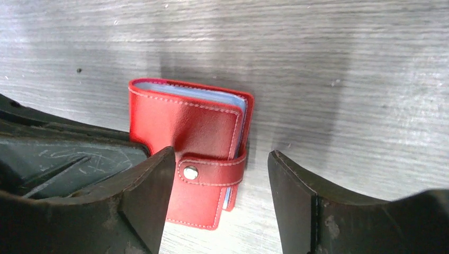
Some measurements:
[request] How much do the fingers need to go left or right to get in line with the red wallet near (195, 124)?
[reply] 1.5 cm to the left.
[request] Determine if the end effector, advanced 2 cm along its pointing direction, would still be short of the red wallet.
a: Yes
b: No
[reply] b: No
